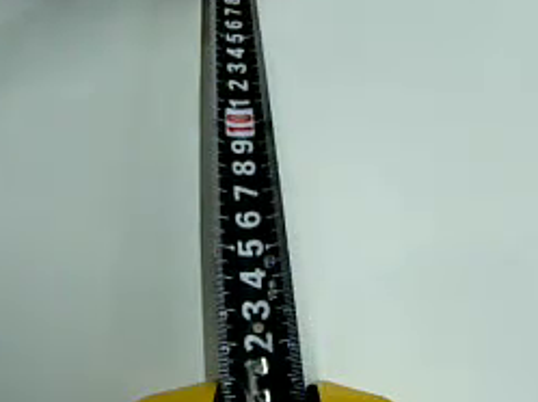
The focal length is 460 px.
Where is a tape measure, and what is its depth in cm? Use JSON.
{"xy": [258, 333], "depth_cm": 11.7}
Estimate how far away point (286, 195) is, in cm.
16.4
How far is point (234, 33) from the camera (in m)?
0.198
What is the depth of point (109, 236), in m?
0.153
